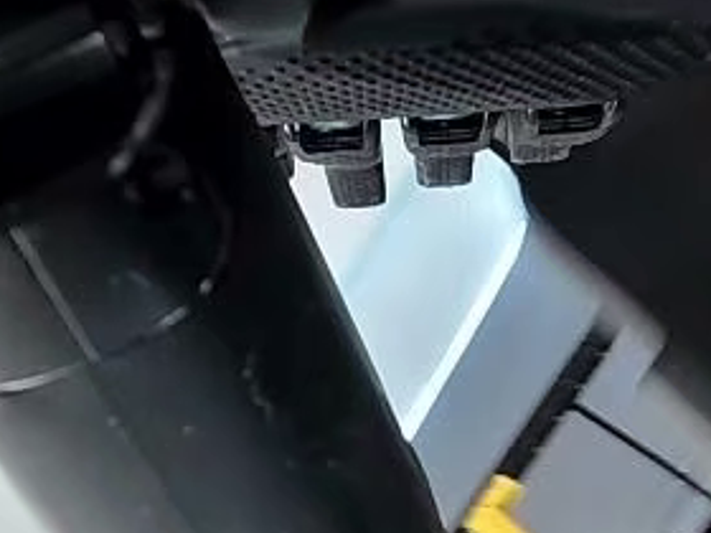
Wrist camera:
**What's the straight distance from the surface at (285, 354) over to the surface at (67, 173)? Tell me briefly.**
The 3D distance between the surface at (285, 354) and the surface at (67, 173) comes to 2.2 cm.

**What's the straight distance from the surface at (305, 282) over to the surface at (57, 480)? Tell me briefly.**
The 3D distance between the surface at (305, 282) and the surface at (57, 480) comes to 2.8 cm.

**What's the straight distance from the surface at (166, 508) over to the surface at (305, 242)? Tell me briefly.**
The 3D distance between the surface at (166, 508) and the surface at (305, 242) comes to 2.7 cm.

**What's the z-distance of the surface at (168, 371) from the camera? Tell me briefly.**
Looking through the camera, the surface at (168, 371) is about 6.1 cm away.

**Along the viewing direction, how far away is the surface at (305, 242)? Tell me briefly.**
In this image, the depth of the surface at (305, 242) is roughly 7.1 cm.

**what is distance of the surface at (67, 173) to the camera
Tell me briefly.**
The distance between the lens and the surface at (67, 173) is 5.8 cm.

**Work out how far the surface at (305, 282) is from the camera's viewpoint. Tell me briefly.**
Along the camera's viewing axis, the surface at (305, 282) is 7.0 cm out.

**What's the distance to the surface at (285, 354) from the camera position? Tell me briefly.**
The surface at (285, 354) is at a depth of 6.7 cm.

